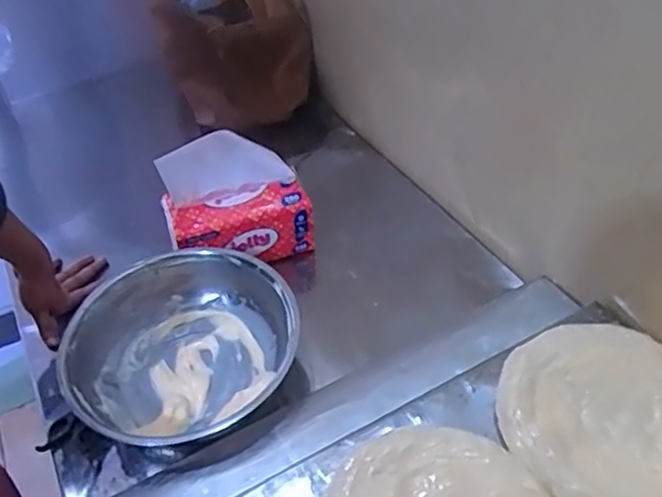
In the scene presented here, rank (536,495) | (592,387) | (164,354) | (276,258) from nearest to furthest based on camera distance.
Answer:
(536,495) < (592,387) < (164,354) < (276,258)

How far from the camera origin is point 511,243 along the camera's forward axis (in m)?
0.882

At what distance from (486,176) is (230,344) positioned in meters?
0.396

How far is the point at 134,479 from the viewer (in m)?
0.668

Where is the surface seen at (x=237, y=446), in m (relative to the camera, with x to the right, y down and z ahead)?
(-0.097, 0.206, 0.678)

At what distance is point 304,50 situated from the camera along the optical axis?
1.125 m

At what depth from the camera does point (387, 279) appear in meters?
0.900

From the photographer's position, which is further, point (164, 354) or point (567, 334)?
point (164, 354)

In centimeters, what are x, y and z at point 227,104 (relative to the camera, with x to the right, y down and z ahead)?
(-19.1, -26.6, 118.7)

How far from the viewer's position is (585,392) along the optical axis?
25.02 inches

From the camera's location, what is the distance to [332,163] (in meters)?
1.180

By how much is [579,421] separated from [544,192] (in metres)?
0.274

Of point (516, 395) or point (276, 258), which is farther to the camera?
point (276, 258)

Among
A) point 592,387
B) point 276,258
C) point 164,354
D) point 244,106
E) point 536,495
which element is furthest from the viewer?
point 244,106

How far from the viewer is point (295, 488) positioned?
60.4cm

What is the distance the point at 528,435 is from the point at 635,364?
136 mm

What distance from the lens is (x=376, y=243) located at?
0.934 meters

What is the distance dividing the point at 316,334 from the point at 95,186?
898 millimetres

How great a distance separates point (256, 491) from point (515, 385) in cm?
26.9

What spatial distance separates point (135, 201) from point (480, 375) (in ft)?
3.635

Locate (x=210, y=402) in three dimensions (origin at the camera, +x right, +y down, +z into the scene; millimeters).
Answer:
(-140, 179, 758)

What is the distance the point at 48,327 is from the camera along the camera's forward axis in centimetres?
86.3
